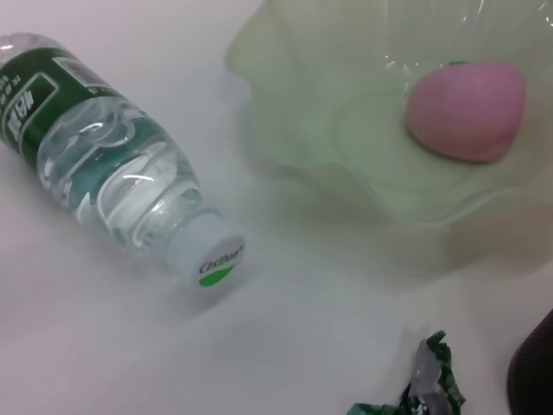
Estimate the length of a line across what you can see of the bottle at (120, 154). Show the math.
Real size ≈ 5.8 cm
Opposite edges: (72, 214), (151, 118)
Size in pixels = sqrt((151 - 72)^2 + (214 - 118)^2) = 124 px
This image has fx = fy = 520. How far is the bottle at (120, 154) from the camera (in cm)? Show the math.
Depth = focal length * real size / size in pixels = 520 * 5.8 / 124 = 24.3 cm
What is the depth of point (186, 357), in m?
0.231
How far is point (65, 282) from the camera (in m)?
0.252
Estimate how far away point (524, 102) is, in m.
0.292
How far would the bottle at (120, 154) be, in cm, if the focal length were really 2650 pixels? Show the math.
Depth = focal length * real size / size in pixels = 2650 * 5.8 / 124 = 124.0 cm
